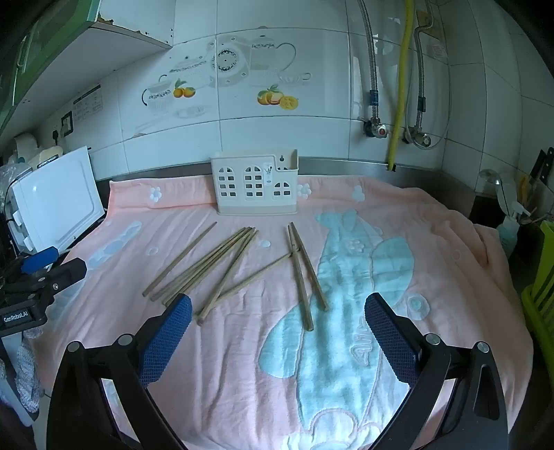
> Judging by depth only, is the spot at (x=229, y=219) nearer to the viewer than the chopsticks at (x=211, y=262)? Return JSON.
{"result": false}
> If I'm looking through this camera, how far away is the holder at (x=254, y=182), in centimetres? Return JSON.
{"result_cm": 45.3}
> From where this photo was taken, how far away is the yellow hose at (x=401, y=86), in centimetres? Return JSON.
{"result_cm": 35.3}
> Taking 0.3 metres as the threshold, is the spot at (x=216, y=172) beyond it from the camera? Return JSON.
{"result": true}
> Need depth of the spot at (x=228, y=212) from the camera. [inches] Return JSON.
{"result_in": 19.7}
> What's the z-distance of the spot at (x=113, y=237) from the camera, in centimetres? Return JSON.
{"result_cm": 43.4}
